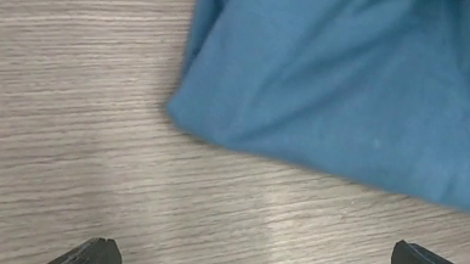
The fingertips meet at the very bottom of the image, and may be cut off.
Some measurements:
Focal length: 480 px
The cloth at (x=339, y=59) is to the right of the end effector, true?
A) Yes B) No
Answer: A) Yes
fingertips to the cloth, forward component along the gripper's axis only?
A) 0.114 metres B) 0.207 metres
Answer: A) 0.114 metres
